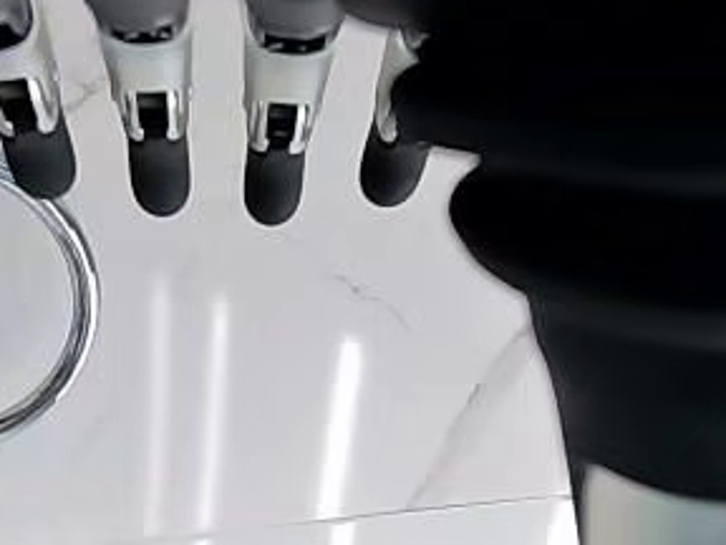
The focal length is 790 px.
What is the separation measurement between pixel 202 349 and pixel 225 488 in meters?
0.13

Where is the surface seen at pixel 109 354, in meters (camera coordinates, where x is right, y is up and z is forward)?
(-0.210, -0.066, 0.625)

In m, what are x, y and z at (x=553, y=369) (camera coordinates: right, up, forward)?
(0.016, -0.009, 0.069)

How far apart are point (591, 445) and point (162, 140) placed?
0.13m

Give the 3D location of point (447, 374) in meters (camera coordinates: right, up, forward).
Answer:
(0.084, -0.105, 0.805)

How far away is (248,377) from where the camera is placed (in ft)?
2.27

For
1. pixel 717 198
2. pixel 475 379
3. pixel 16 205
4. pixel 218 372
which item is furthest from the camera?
pixel 475 379

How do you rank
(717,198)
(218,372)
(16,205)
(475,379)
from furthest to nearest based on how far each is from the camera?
1. (475,379)
2. (218,372)
3. (16,205)
4. (717,198)

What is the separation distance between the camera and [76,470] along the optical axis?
2.032 feet

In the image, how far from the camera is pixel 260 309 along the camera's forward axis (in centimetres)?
69.0

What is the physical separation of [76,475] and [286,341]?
0.22m

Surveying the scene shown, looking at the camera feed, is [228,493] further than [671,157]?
Yes

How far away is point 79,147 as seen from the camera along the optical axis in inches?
23.66

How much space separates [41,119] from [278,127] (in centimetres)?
4.8

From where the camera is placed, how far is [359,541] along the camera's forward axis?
2.539 ft

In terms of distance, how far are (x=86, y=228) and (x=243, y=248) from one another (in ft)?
0.44

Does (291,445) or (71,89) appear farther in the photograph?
(291,445)

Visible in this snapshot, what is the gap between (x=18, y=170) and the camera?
0.507ft

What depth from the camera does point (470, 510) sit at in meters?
0.84

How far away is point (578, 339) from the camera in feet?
0.21

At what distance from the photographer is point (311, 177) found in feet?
2.30

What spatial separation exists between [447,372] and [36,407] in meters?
0.42

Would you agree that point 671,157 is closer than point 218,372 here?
Yes
